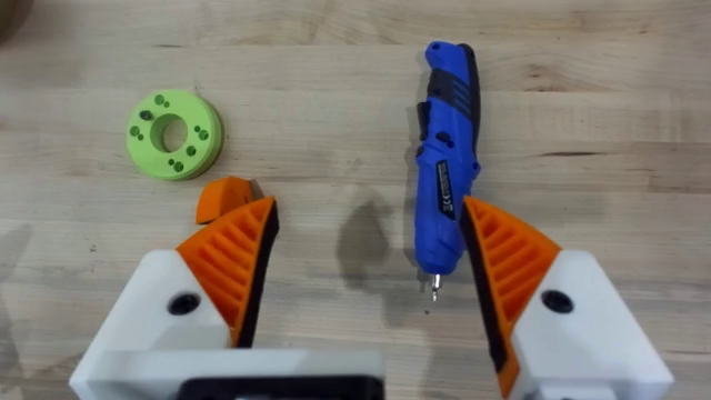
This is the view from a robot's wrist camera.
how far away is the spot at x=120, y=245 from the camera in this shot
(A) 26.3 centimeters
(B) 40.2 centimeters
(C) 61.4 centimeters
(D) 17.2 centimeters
(B) 40.2 centimeters
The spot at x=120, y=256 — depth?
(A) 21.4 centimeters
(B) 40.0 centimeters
(B) 40.0 centimeters
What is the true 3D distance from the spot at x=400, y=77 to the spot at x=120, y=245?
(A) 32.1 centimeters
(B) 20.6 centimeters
(A) 32.1 centimeters
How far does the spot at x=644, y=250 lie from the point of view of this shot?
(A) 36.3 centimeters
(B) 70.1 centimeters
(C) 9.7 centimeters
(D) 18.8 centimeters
(A) 36.3 centimeters
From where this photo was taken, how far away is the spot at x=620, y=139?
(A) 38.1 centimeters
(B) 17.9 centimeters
(A) 38.1 centimeters
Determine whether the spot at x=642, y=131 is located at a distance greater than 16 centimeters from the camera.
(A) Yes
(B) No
(A) Yes
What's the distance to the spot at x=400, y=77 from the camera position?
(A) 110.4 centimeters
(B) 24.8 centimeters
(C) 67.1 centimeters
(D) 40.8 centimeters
(D) 40.8 centimeters
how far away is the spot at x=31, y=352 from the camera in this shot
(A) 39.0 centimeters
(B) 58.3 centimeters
(A) 39.0 centimeters
